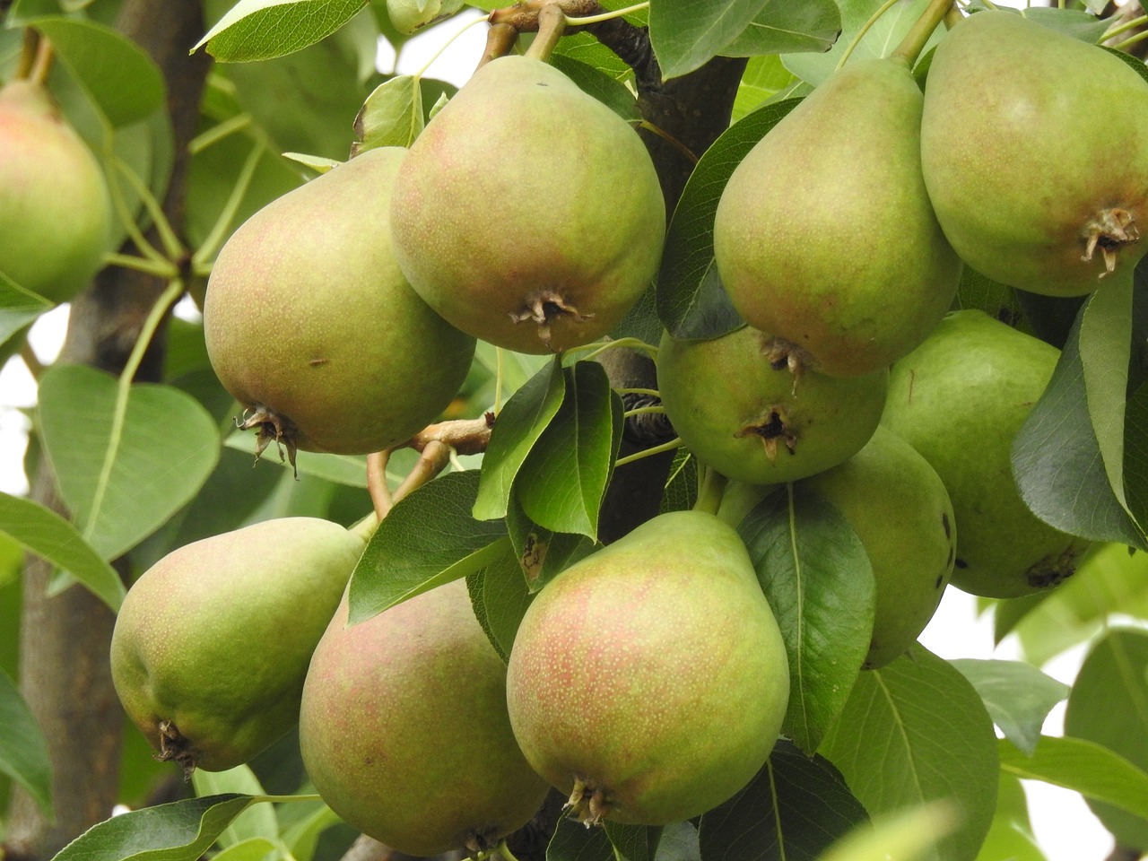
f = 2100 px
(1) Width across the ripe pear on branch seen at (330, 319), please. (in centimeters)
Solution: 6.9 cm
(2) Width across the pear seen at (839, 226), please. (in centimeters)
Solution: 5.5 cm
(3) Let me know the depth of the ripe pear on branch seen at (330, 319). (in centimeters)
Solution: 52.5 cm
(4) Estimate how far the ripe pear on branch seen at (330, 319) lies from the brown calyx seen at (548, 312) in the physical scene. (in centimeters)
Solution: 5.7 cm
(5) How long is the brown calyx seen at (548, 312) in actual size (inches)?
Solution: 0.8 in
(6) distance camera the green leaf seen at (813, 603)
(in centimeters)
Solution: 53.4 cm
